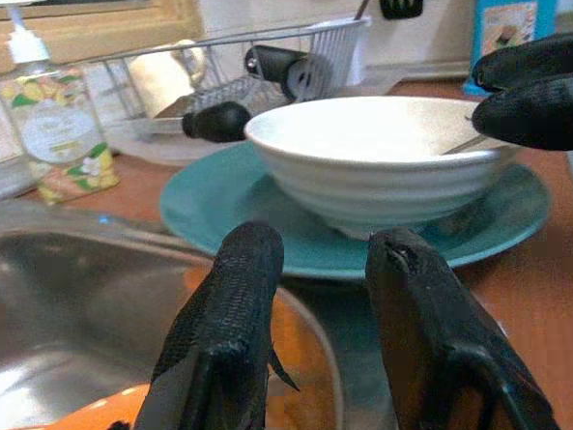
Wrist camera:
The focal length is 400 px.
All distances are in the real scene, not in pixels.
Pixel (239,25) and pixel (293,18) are 111 millimeters apart.
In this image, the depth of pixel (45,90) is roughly 345 millimeters.
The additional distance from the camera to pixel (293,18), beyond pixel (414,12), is 102 millimeters.
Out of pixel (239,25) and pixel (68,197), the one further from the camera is pixel (239,25).
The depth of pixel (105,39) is 534 millimeters.
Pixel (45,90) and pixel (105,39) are 233 millimeters apart.
